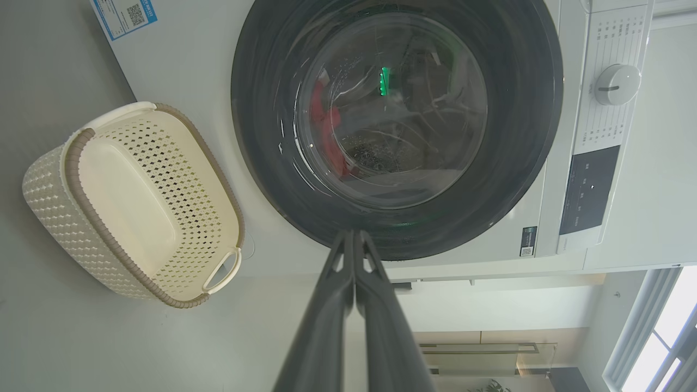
<question>The surface at [452, 142] or the surface at [488, 17]: which one is nearer the camera?
(A) the surface at [452, 142] (B) the surface at [488, 17]</question>
<answer>(B)</answer>
<question>Find out if the surface at [444, 45] is farther than 27 inches from the camera
(A) Yes (B) No</question>
<answer>(B)</answer>
<question>Estimate the real-world distance between the surface at [444, 45] and the surface at [432, 33].</question>
<answer>0.9 inches</answer>
<question>What is the depth value of the surface at [378, 83]?
(A) 28.0 inches (B) 16.3 inches</question>
<answer>(B)</answer>
<question>What's the distance to the surface at [459, 198] from the camera position?
(A) 16.5 inches (B) 9.9 inches</question>
<answer>(A)</answer>
<question>distance camera the surface at [154, 193]
(A) 6.5 inches (B) 17.7 inches (C) 10.8 inches</question>
<answer>(B)</answer>
<question>Calculate the distance from the surface at [154, 193] to the surface at [488, 17].
(A) 42.2 inches (B) 22.2 inches</question>
<answer>(B)</answer>
<question>How far does the surface at [432, 33] lie from the point of view of this shot?
(A) 7.0 inches (B) 57.2 inches (C) 14.1 inches (D) 28.4 inches</question>
<answer>(C)</answer>
